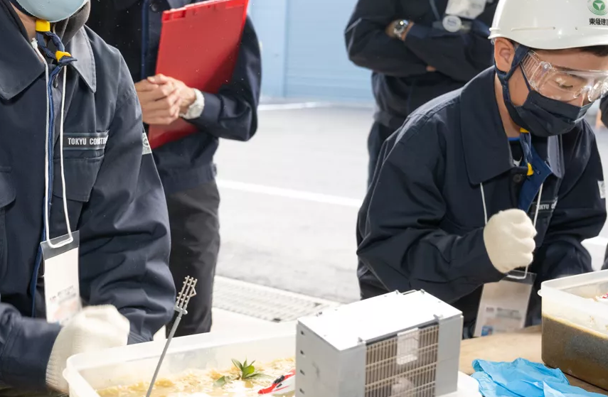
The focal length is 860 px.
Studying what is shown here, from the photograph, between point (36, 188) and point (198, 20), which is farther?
point (198, 20)

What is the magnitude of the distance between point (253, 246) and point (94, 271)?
12.3 ft

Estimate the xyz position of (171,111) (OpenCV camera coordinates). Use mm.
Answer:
(-341, -222, 2170)

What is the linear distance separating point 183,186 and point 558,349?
1184mm

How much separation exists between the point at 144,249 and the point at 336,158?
269 inches

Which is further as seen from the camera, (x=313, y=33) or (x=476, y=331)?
(x=313, y=33)

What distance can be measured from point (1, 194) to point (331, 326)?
1.98ft

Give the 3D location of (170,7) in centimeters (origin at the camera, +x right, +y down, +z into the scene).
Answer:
(-37, -52, 231)

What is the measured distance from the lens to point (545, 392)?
1.41 m

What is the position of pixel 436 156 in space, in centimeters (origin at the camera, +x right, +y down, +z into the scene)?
(28, -9, 185)

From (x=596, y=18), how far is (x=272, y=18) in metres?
12.5

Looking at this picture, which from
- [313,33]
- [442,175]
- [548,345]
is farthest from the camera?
[313,33]

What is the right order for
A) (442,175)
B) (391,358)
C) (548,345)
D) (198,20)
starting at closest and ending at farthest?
(391,358) → (548,345) → (442,175) → (198,20)

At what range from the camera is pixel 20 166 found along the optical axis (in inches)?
53.1

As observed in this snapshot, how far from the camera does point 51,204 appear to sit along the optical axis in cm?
139

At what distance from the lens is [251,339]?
1296mm

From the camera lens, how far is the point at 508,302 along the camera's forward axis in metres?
1.84

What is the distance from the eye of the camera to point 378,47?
9.40ft

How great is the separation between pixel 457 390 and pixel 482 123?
85cm

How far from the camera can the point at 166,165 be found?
2.36 meters

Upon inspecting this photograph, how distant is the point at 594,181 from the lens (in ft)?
6.81

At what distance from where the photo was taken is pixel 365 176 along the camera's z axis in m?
7.62

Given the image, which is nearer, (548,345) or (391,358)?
(391,358)
